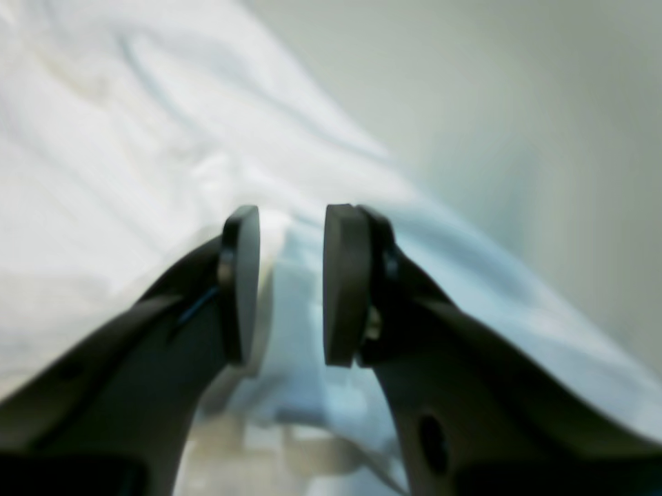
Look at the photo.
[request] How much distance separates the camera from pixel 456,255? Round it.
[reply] Around 17 cm
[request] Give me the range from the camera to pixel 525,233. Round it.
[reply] Around 18 cm
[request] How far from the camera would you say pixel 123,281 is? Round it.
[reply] Around 14 cm
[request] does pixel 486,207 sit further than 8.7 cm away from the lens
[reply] Yes
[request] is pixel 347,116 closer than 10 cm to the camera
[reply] No
